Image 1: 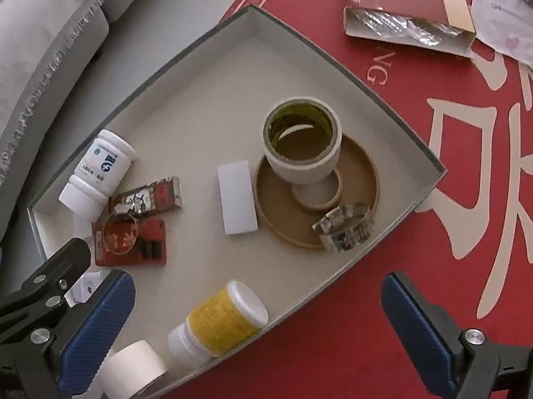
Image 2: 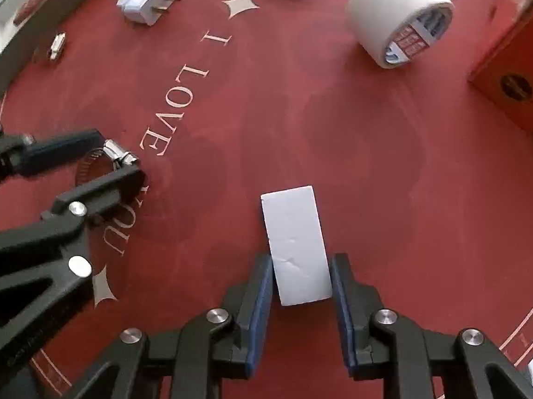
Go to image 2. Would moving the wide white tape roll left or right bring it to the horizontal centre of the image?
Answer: left
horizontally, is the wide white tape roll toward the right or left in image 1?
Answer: left
